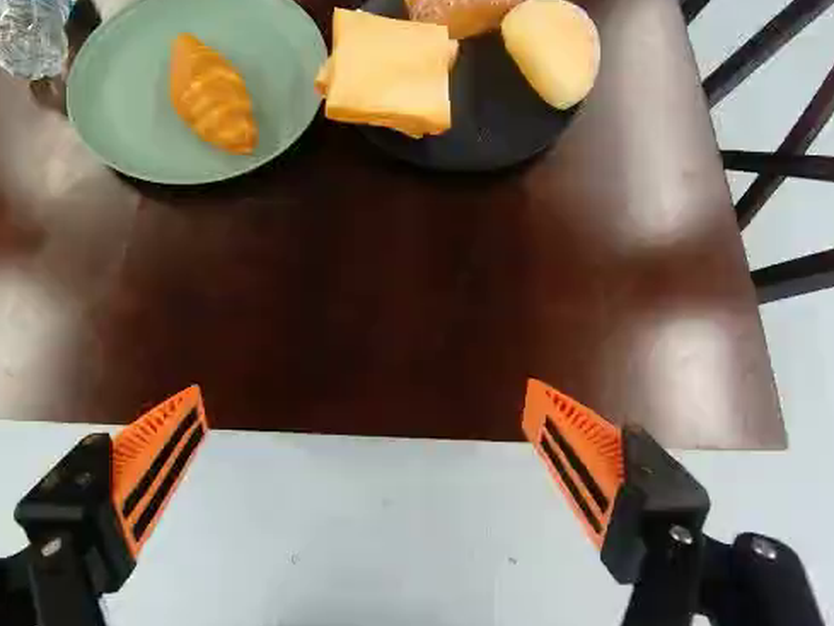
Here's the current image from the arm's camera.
I want to know how far the round matte plate near [503, 125] is from the camera.
(A) 393mm
(B) 243mm
(A)
How wide is the croissant near [208, 94], for grasping purposes?
(A) 44mm
(B) 97mm
(C) 65mm
(C)
